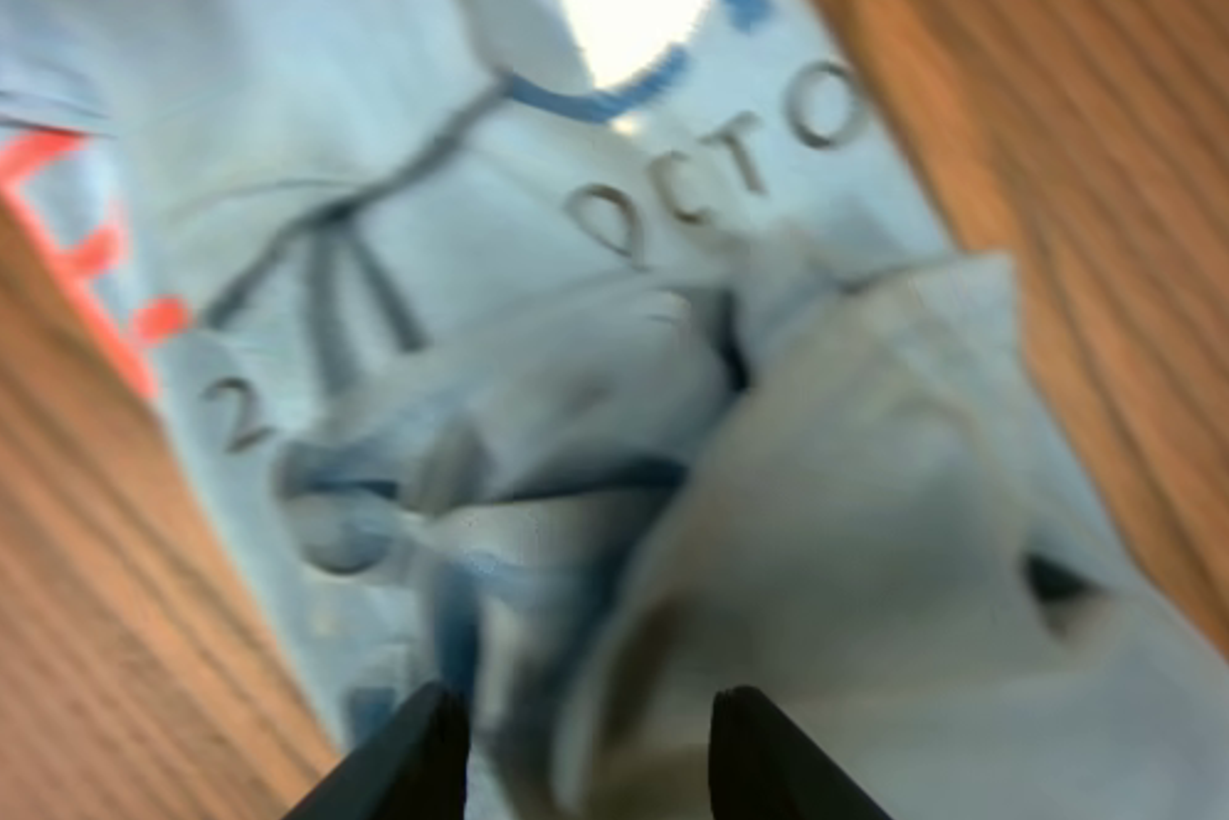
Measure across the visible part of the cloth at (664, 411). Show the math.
True size ≈ 14.9 cm
Endpoints: (290, 657), (944, 228)
Apparent size = √((944 - 290)² + (657 - 228)²) = 782 px
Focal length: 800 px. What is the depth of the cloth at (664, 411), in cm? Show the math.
Distance from the camera = focal length · true size / apparent size = 800 · 14.9 / 782 = 15.2 cm
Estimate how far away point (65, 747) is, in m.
0.18
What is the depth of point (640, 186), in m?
0.14
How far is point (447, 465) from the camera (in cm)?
13.1
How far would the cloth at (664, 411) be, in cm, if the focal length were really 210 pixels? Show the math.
Distance from the camera = focal length · true size / apparent size = 210 · 14.9 / 782 = 4.0 cm
